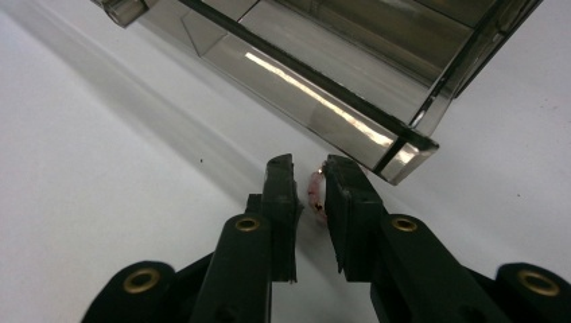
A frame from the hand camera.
Q: How far does the spot at column 490, row 174 lie from the point of view of this shot? Tell me briefly.
A: Approximately 11.8 cm.
Q: how far away is the spot at column 42, row 109 from the camera in this shot
Tell me briefly.
A: Estimated at 13.4 cm.
Q: Please report the distance between the lens and the spot at column 555, row 116. Tell me briefly.
A: 12.7 cm.
Q: Need to know the nearer one: the spot at column 45, row 240 or the spot at column 408, row 31. Tell me briefly.
A: the spot at column 45, row 240
Q: I need the actual distance from the spot at column 139, row 211 to the spot at column 42, row 109, not the on-screen one. Tell me briefly.
A: Estimated: 7.3 cm.
Q: What's the depth to the spot at column 139, row 211? Answer in a sentence.
A: I'd say 11.4 cm.
Q: Distance of the spot at column 489, row 69 from the lens? Tell me briefly.
A: Somewhere near 13.8 cm.
